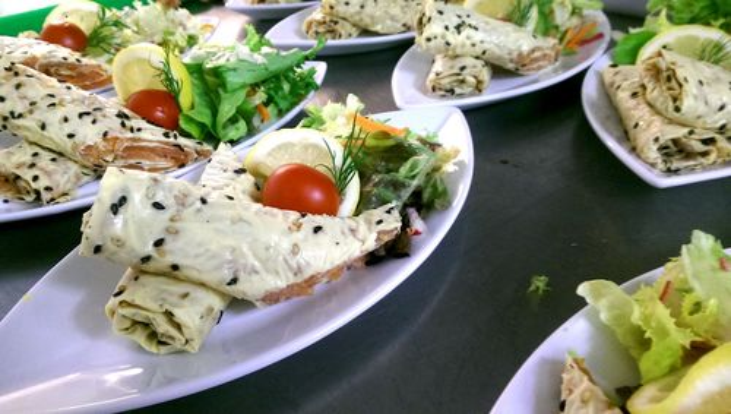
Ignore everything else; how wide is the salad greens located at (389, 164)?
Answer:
6.6 cm
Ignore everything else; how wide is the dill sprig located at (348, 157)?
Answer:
1.6 cm
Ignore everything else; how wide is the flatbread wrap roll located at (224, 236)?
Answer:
3.4 cm
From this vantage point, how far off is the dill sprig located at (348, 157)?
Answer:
41.1 cm
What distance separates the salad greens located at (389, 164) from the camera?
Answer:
42.2 cm
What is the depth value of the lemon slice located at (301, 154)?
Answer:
41.4 cm
